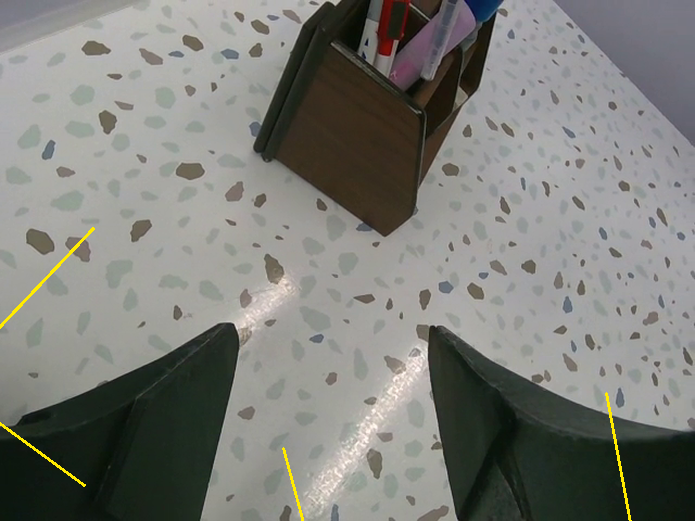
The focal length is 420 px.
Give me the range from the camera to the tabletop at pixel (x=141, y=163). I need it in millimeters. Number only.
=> 321
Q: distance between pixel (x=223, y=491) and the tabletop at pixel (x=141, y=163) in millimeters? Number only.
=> 242
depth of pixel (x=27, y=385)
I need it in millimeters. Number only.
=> 251
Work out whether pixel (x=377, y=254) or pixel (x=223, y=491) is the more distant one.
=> pixel (x=377, y=254)
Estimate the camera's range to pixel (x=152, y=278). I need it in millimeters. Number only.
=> 297
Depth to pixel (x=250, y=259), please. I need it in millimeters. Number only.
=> 328
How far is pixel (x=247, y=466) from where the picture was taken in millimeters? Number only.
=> 279
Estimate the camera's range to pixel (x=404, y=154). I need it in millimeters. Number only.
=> 286
